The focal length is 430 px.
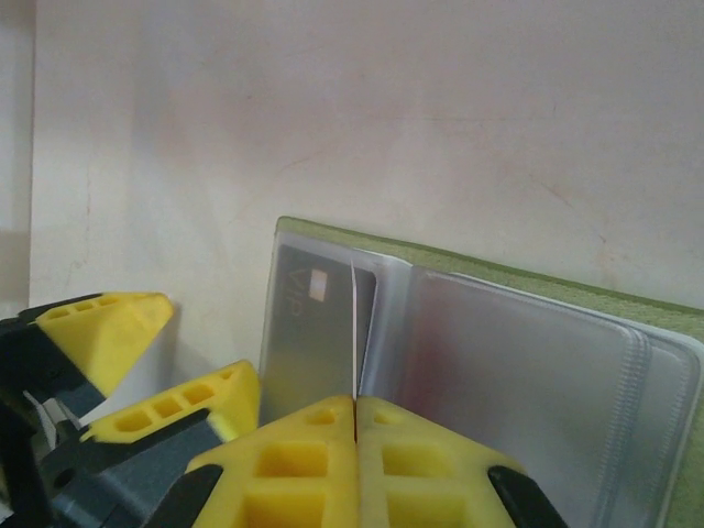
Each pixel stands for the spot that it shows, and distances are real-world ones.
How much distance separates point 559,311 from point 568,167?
3.7cm

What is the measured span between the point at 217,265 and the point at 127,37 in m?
0.198

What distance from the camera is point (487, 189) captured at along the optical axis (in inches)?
4.97

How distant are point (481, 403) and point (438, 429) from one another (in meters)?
0.052

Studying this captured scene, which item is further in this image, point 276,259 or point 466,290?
point 276,259

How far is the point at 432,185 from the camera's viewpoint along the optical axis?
0.139m

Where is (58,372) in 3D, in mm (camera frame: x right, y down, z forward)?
(-149, 55, 219)

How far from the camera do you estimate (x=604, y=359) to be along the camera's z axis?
102mm

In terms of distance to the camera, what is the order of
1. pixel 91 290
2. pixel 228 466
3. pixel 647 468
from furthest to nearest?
pixel 91 290 > pixel 647 468 > pixel 228 466

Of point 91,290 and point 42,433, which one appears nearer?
point 42,433

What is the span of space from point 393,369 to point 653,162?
0.302ft

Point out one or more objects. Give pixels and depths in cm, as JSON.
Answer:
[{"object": "thin credit card", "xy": [353, 330], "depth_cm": 14.8}, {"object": "dark card marked VIP", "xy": [314, 320], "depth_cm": 16.2}, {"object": "olive-green card holder", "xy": [529, 276], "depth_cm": 11.7}]

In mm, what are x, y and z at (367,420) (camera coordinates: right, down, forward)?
(3, 29, 79)

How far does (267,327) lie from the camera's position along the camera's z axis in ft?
0.610

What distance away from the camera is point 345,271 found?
0.151 m

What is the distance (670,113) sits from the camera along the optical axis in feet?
0.317

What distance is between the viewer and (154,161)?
27.5 cm

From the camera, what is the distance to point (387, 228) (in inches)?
5.95
